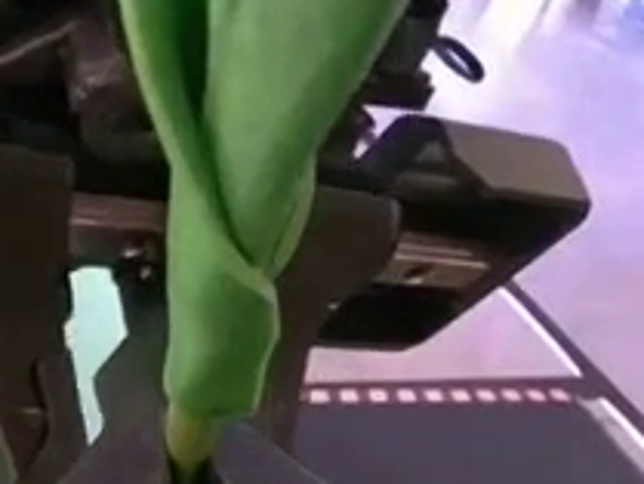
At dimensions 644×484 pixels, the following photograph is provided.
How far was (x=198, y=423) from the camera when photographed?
9.4 cm

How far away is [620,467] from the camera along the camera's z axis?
6.508ft

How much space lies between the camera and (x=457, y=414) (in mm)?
1913

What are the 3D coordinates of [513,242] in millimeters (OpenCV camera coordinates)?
(34, 0, 203)

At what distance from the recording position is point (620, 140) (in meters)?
3.617

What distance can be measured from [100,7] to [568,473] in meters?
1.853

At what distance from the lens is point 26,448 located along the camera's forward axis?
130 millimetres

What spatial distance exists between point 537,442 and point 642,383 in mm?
475

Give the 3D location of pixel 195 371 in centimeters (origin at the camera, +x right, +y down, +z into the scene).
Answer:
(-1.2, 1.2, 9.1)

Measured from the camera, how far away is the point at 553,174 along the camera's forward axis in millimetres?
200

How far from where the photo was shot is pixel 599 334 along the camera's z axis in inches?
95.18

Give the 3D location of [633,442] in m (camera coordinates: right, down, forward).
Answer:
(0.574, 0.387, 2.073)

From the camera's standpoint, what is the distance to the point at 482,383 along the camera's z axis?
2.043 m

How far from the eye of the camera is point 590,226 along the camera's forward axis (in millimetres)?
2924
